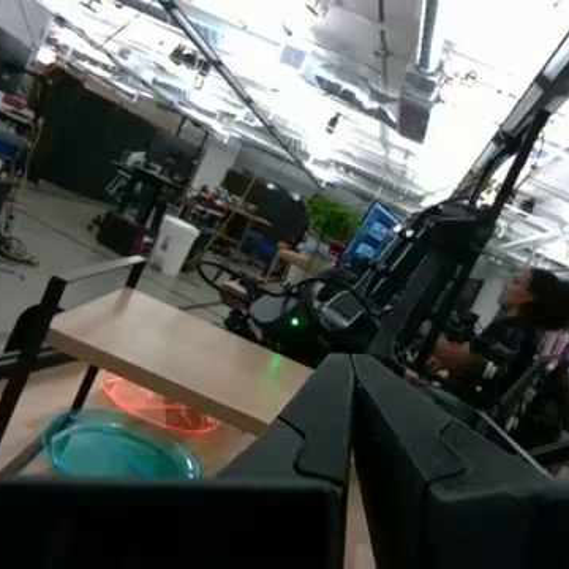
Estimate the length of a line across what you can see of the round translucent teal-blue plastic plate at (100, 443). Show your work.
Real size: about 15.3 cm
Opposite edges: (43, 444), (184, 444)
Size in pixels = 184 - 43 = 141 px
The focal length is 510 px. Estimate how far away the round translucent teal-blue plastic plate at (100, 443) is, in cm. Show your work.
Distance = focal length * real size / size in pixels = 510 * 15.3 / 141 = 55.3 cm
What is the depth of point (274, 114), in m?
5.13
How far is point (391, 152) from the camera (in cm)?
497.3
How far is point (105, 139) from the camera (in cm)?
529.5
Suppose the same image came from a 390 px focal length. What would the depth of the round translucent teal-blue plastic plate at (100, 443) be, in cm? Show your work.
Distance = focal length * real size / size in pixels = 390 * 15.3 / 141 = 42.3 cm
